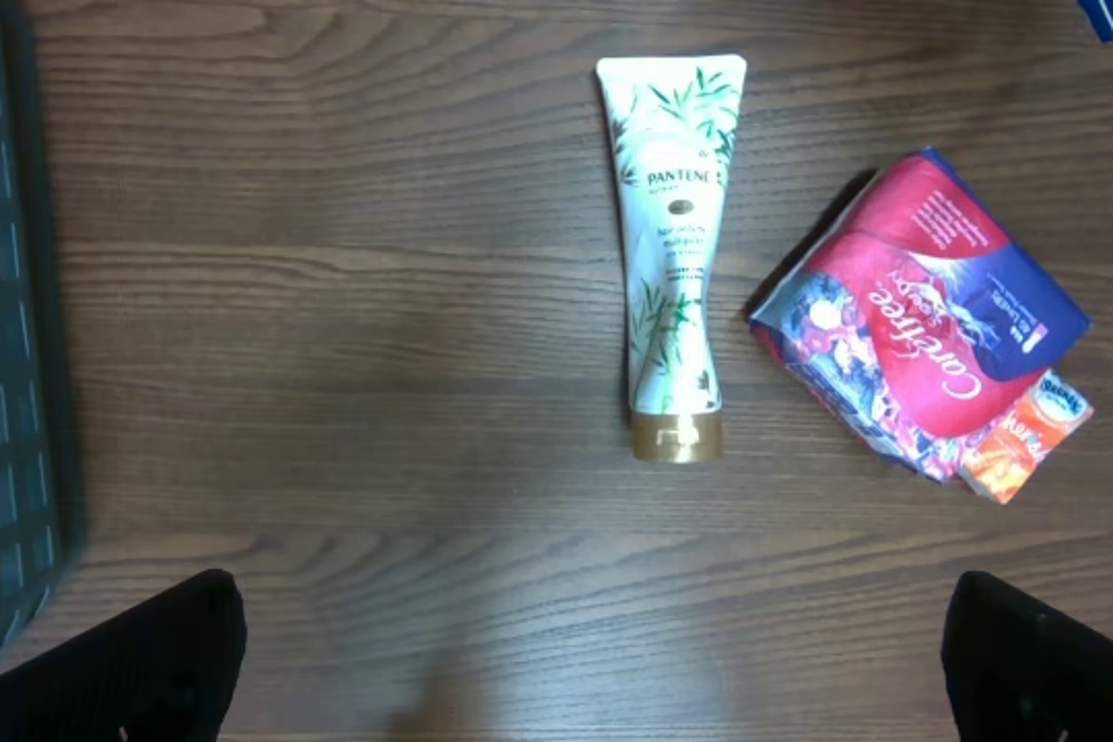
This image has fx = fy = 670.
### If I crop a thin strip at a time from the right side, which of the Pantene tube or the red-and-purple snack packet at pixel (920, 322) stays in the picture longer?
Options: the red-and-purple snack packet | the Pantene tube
the Pantene tube

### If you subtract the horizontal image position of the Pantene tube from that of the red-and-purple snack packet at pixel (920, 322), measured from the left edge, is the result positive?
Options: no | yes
yes

